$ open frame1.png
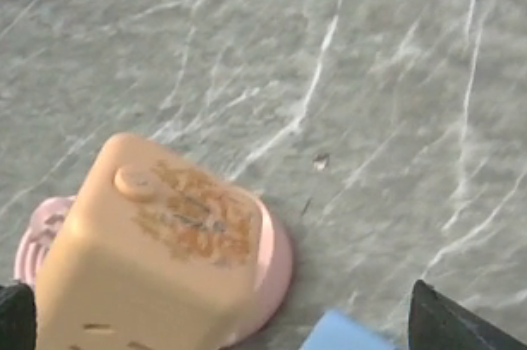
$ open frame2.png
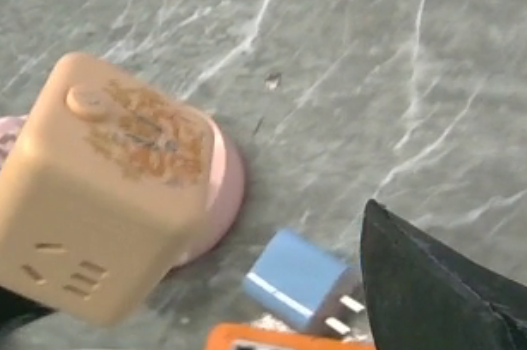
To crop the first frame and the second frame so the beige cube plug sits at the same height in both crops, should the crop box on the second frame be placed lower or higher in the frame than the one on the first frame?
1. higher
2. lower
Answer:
1
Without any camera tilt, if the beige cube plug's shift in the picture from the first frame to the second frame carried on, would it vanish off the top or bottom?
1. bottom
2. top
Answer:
2
